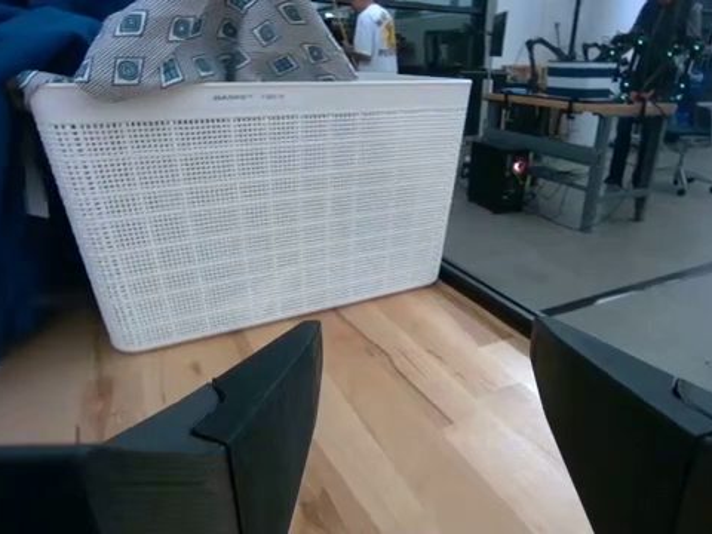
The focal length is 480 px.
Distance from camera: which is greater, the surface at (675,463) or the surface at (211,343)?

Of the pair the surface at (675,463) and the surface at (211,343), the one farther out is the surface at (211,343).

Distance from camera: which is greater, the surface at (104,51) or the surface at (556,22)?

Of the pair the surface at (104,51) and the surface at (556,22), the one farther out is the surface at (556,22).

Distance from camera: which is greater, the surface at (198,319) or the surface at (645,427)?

Of the pair the surface at (198,319) and the surface at (645,427), the one farther out is the surface at (198,319).

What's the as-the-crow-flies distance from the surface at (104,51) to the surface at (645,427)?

The distance from the surface at (104,51) to the surface at (645,427) is 35.7 centimetres.

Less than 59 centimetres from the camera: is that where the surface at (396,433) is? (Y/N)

Y

